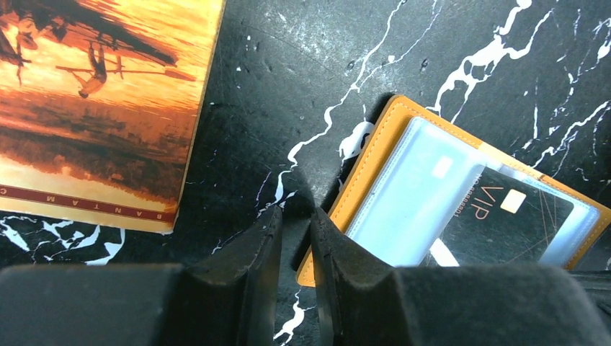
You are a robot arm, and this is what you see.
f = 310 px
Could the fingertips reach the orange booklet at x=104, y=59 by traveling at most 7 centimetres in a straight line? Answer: no
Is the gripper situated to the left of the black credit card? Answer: yes
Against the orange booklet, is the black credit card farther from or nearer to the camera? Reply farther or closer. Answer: farther
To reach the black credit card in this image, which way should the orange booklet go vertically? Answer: down
